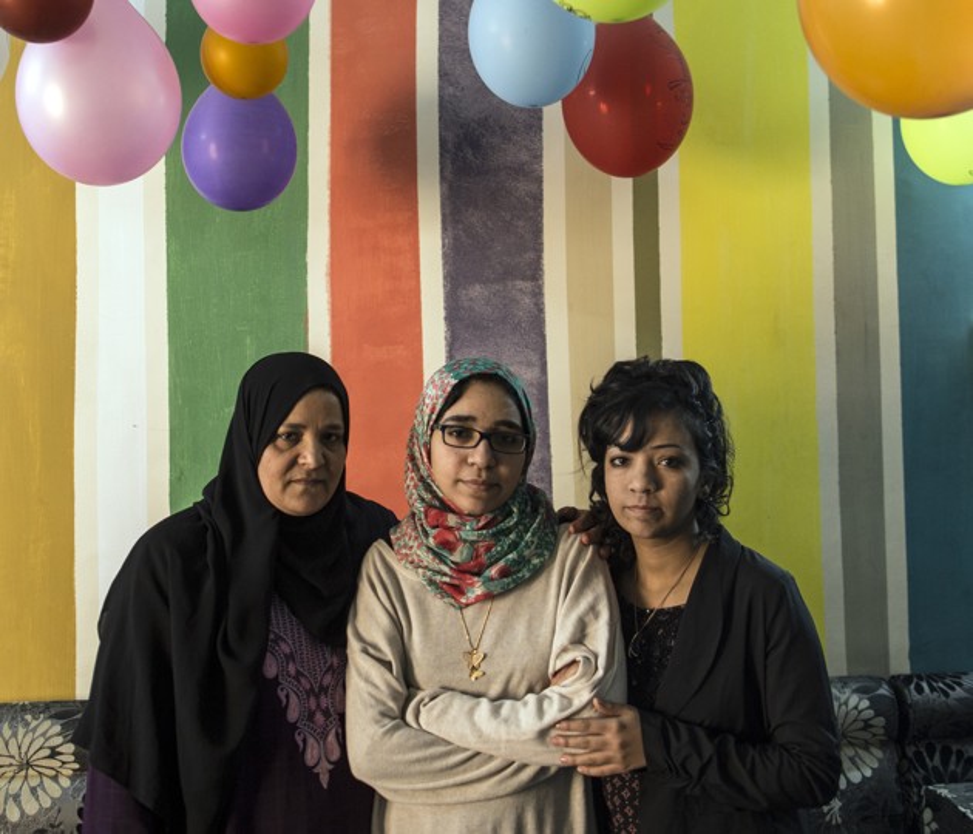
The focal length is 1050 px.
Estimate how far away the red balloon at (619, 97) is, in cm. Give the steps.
Edges: (630, 21), (630, 179)
Real span ≈ 33.3 cm
Span in the image = 179 − 21 = 158 px
Depth = focal length × real span / span in the image = 1050 × 33.3 / 158 = 221.3 cm
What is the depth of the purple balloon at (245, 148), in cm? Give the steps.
Edges: (221, 92), (222, 209)
Real span ≈ 25.5 cm
Span in the image = √((222 − 221)² + (209 − 92)²) = 117 px
Depth = focal length × real span / span in the image = 1050 × 25.5 / 117 = 228.8 cm
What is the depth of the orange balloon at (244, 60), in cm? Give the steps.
Edges: (200, 60), (288, 60)
Real span ≈ 18.7 cm
Span in the image = 288 − 200 = 88 px
Depth = focal length × real span / span in the image = 1050 × 18.7 / 88 = 223.1 cm
